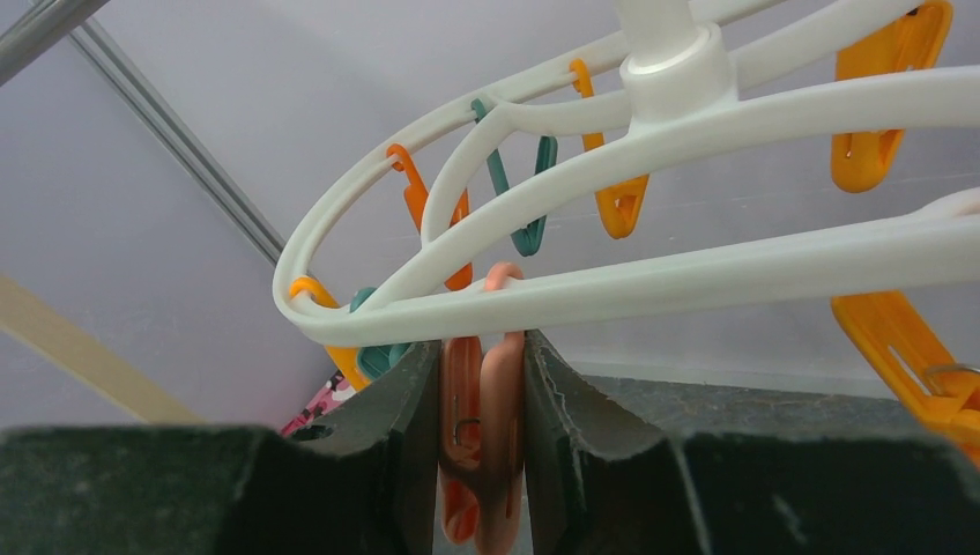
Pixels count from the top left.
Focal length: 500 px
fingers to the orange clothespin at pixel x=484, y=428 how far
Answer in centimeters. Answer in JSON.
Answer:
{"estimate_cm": 3.5}
